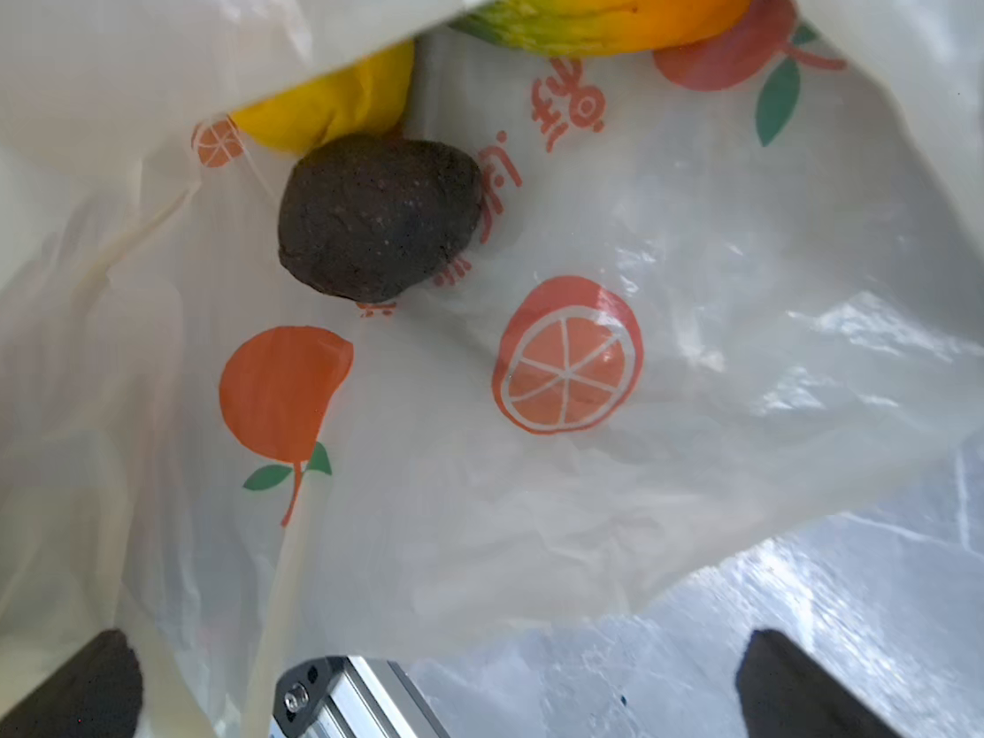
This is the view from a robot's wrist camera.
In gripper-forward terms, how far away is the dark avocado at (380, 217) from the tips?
~13.3 cm
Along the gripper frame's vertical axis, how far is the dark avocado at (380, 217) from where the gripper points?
2.7 cm up
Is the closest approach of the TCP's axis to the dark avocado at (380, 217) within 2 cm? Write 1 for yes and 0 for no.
0
